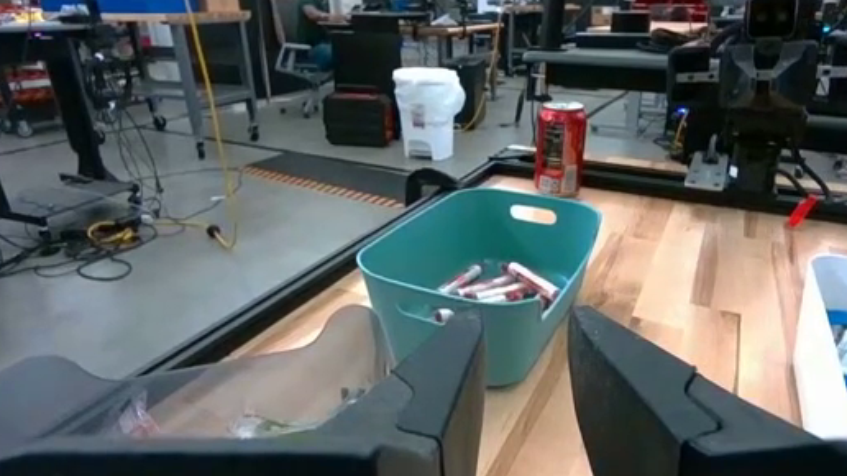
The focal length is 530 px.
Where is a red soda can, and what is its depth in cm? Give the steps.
Location: (563, 115)
Edge pixels: (535, 146), (583, 151)
Apparent size = √((583 − 535)² + (151 − 146)²) = 48 px
Physical size ≈ 6.4 cm
Distance from the camera = focal length × physical size / apparent size = 530 × 6.4 / 48 = 70.7 cm
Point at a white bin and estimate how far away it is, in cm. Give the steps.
Location: (429, 91)
Edge pixels: (400, 117), (462, 108)
Apparent size = √((462 − 400)² + (117 − 108)²) = 63 px
Physical size ≈ 46.5 cm
Distance from the camera = focal length × physical size / apparent size = 530 × 46.5 / 63 = 391.2 cm
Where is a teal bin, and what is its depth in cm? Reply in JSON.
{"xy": [471, 230], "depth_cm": 52.7}
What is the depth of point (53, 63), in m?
2.993
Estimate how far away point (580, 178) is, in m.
0.734
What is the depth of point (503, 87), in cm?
587.5
